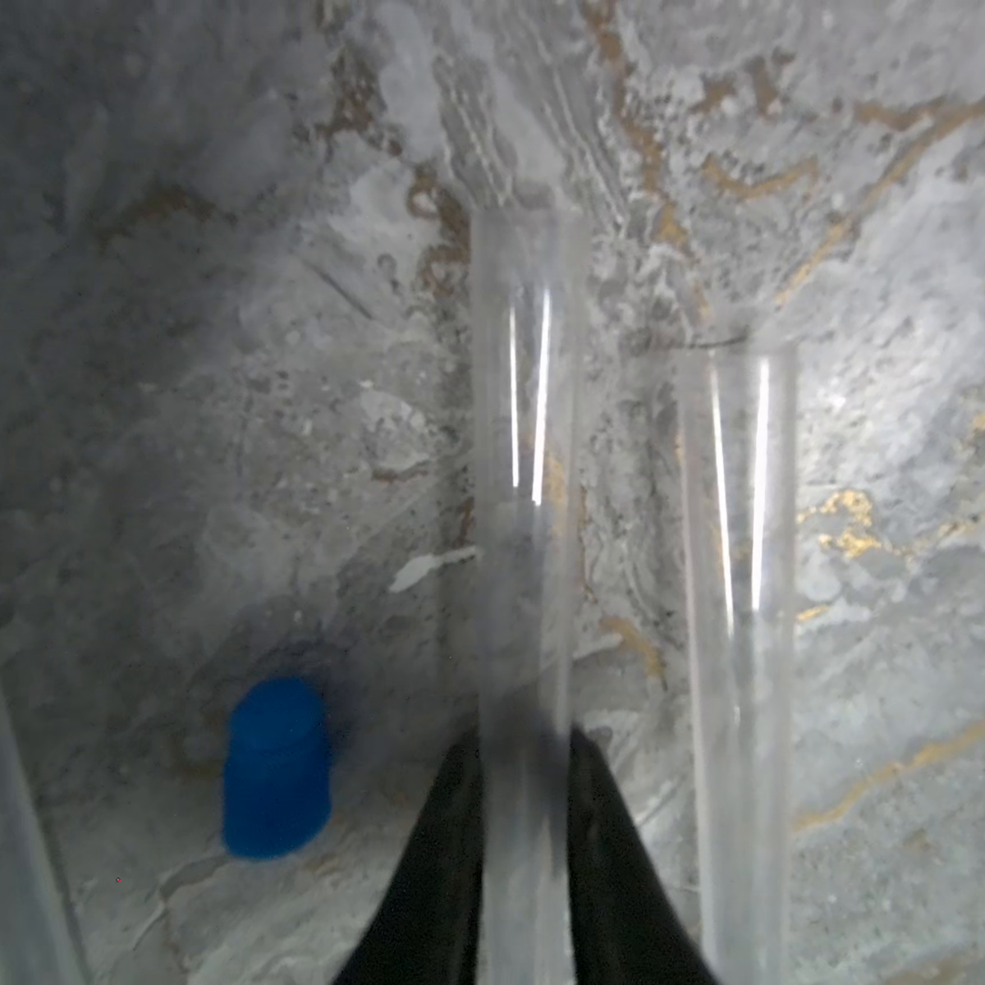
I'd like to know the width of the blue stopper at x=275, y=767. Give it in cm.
1.5 centimeters
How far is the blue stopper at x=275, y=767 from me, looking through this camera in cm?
8.2 centimeters
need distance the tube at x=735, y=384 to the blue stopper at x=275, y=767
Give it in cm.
8.6 centimeters
